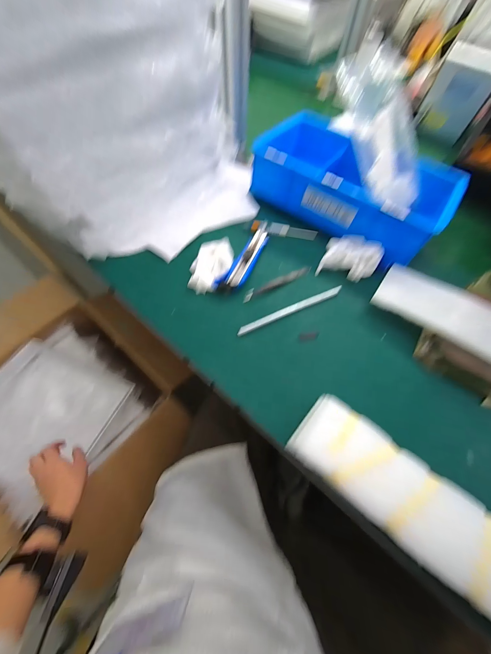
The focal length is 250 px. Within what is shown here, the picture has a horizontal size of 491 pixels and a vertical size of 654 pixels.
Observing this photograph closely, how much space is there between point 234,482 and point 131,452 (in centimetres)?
34.1

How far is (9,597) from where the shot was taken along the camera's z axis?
330mm

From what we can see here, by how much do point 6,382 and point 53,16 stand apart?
716 mm

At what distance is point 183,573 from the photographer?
0.36 metres

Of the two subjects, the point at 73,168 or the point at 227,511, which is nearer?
the point at 73,168

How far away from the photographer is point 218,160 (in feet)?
1.37

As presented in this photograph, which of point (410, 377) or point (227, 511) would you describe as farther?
point (227, 511)

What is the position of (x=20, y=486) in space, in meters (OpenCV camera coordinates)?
(-0.478, 0.340, 0.540)

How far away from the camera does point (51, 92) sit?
281 mm

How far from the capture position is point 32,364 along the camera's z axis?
2.167 ft

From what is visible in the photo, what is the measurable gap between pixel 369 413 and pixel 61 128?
0.59 metres

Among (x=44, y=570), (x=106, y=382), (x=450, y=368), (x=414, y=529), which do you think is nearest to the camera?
(x=414, y=529)

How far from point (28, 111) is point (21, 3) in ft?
0.27

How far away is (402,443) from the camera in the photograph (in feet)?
1.26

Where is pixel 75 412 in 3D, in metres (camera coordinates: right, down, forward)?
(-0.418, 0.211, 0.623)

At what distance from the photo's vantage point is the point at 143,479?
2.108 feet

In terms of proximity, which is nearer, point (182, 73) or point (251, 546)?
point (182, 73)

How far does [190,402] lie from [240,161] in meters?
0.49

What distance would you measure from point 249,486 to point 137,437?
0.35m

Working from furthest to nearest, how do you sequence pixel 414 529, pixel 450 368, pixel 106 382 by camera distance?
pixel 106 382, pixel 450 368, pixel 414 529

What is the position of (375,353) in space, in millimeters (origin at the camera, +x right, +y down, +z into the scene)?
(207, 42, 402)

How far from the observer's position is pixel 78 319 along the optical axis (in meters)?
0.72

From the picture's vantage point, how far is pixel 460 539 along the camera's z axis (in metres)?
0.26
